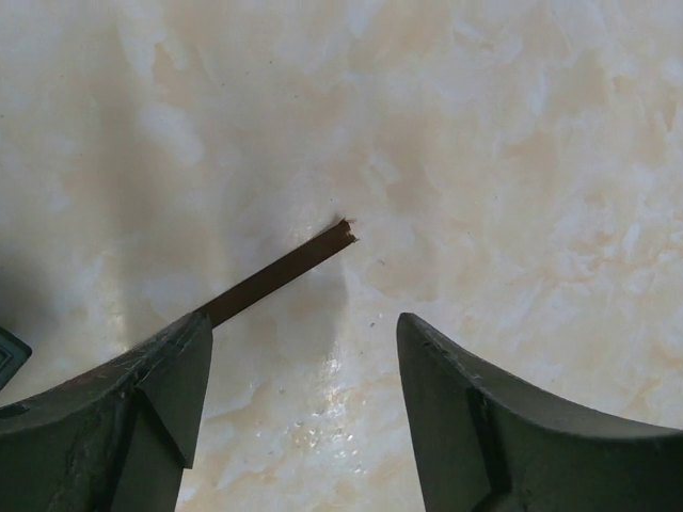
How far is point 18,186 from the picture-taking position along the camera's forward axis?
0.148m

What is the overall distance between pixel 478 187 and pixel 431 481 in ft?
0.417

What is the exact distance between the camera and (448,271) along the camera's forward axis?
19.8 centimetres

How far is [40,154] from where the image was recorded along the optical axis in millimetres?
149

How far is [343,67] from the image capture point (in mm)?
177

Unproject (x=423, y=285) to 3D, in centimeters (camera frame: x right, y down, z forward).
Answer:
(3.4, 1.2, 19.5)

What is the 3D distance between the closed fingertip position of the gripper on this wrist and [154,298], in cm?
5.7

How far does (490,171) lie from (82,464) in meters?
0.182

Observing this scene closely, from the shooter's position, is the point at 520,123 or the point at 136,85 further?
the point at 520,123

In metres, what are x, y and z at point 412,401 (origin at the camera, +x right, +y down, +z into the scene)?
(0.020, 0.040, 0.129)

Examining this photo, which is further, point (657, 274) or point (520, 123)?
point (657, 274)

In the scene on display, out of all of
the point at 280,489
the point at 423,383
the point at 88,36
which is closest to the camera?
the point at 423,383

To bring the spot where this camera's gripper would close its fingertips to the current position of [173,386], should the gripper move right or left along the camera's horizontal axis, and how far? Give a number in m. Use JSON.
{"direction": "left", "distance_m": 0.026}

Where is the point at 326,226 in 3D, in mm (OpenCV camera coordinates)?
(-6, -11, 181)

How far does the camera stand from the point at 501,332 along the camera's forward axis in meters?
0.209

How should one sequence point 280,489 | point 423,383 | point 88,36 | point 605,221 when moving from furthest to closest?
point 605,221, point 280,489, point 88,36, point 423,383

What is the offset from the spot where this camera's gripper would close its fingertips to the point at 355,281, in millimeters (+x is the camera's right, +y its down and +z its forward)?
(19, -11, 38)

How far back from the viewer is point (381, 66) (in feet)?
0.596

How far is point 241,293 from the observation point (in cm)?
17.3

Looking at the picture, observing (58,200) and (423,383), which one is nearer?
(423,383)

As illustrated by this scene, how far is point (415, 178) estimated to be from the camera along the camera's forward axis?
0.623 feet

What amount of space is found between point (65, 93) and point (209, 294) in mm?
85

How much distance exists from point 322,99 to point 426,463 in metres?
0.130

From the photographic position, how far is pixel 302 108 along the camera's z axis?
6.84 inches

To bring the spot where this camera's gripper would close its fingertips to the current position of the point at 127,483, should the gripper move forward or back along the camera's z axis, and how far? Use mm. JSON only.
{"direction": "back", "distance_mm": 70}

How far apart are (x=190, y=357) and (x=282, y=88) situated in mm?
105

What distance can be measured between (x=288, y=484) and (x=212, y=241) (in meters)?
0.103
